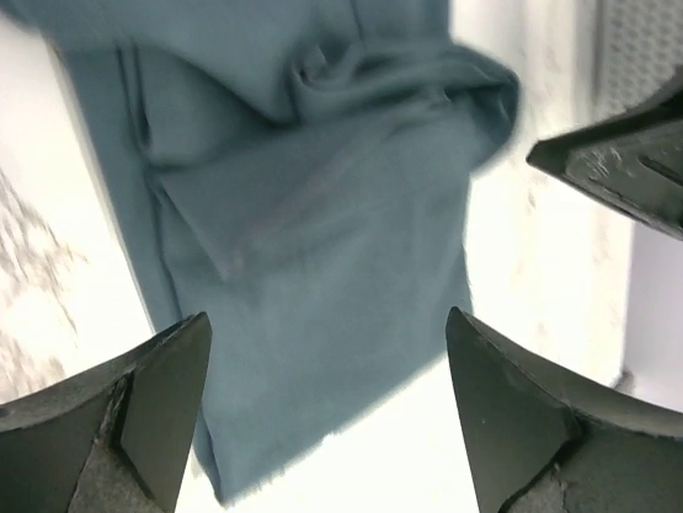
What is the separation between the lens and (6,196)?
0.550ft

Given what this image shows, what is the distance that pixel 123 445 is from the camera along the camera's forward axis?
0.087 meters

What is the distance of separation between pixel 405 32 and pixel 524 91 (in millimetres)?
168

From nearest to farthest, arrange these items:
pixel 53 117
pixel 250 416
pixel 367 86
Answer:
pixel 53 117
pixel 367 86
pixel 250 416

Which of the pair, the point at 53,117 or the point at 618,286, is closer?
the point at 53,117

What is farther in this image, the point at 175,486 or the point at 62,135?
the point at 62,135

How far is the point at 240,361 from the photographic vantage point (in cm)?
23.0

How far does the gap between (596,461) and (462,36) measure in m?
0.319

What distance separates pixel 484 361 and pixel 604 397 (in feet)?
0.106

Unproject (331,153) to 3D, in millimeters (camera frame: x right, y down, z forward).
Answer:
(-4, -43, 204)

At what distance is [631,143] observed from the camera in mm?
236

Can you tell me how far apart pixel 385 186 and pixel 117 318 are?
133mm

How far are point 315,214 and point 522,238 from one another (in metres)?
0.283

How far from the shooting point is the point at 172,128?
193 mm

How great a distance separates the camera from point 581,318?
57.7 cm

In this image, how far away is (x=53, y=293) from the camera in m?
0.184

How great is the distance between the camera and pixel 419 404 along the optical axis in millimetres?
372

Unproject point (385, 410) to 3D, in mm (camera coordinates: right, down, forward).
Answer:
(32, 110, 344)

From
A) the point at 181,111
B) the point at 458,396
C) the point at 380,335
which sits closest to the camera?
the point at 458,396

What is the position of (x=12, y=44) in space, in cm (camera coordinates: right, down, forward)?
(-11.2, -7.2, 16.2)

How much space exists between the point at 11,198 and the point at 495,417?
0.174 metres

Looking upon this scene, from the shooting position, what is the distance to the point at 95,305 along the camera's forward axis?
19.5cm

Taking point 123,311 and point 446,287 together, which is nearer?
point 123,311
